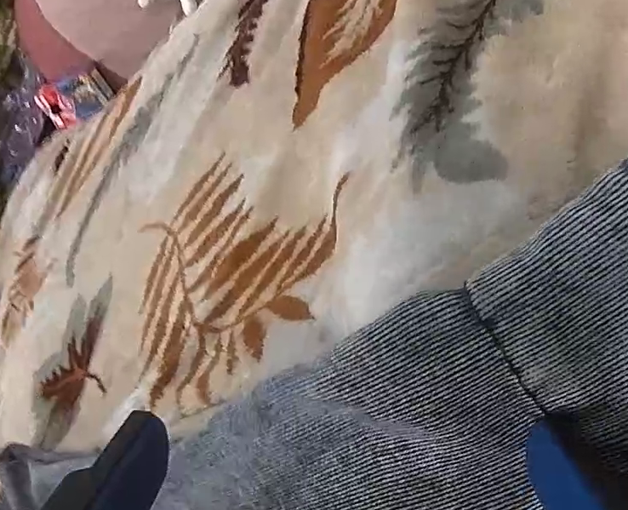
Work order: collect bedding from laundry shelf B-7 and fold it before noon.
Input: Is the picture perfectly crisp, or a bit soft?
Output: A bit soft.
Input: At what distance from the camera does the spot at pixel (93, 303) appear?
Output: ~34.7 centimeters
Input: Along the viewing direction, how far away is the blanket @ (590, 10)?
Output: ~14.9 centimeters
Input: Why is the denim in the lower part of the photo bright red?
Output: It isn't red; it's greyish blue.
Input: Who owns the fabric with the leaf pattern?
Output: The photo can't tell that.
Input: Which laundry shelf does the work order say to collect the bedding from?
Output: B-7
